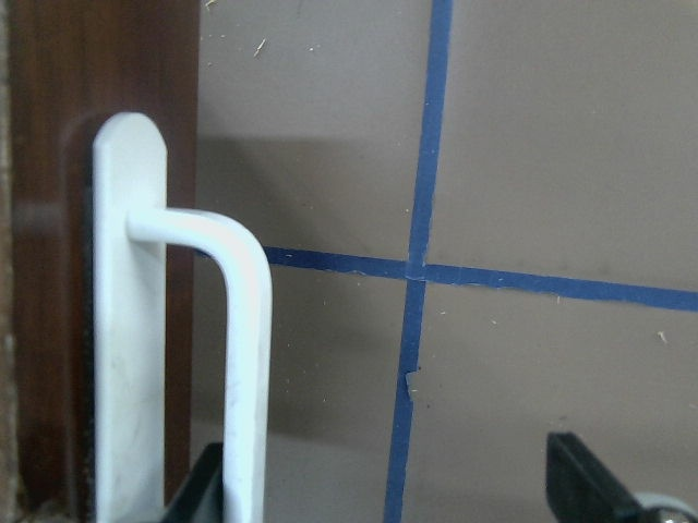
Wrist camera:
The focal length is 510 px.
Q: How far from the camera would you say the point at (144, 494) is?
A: 135 millimetres
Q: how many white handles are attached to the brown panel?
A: there's one white handle.
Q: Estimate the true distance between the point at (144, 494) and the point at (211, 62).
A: 217 millimetres
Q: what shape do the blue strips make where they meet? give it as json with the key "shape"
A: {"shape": "cross"}
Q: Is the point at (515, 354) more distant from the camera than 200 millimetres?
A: Yes
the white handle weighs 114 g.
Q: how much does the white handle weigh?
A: the white handle weighs 114 g.
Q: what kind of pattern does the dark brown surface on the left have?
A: wood grain
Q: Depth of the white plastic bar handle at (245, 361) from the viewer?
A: 122 millimetres
